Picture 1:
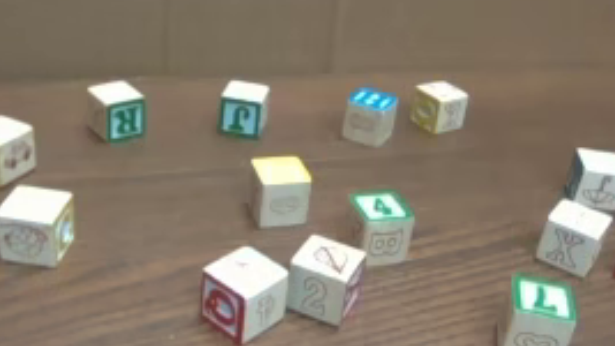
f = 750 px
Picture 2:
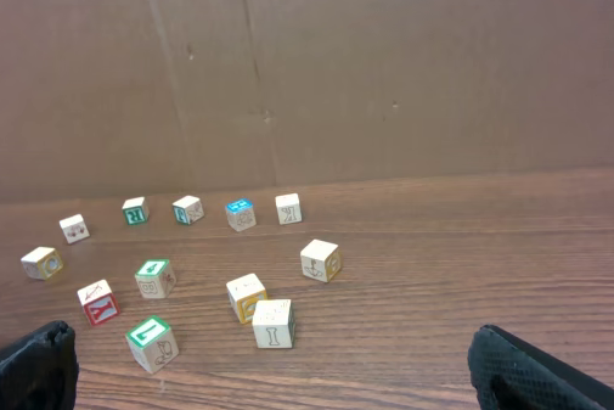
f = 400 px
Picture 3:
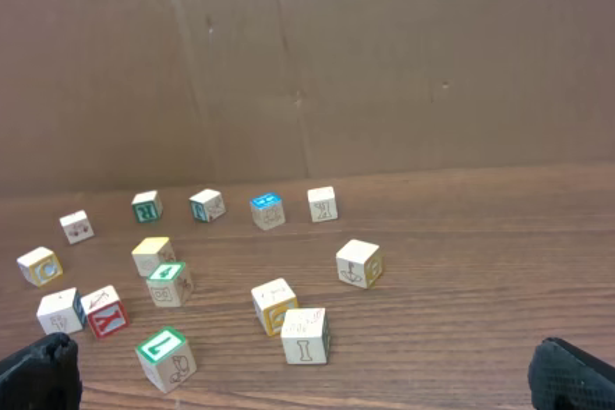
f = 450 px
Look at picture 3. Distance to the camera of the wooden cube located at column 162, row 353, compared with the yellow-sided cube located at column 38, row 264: closer.
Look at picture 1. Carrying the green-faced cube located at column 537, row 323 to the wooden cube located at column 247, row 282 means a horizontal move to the left in the frame.
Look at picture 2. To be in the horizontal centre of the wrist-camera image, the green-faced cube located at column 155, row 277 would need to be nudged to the right.
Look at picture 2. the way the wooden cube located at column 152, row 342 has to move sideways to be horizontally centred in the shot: right.
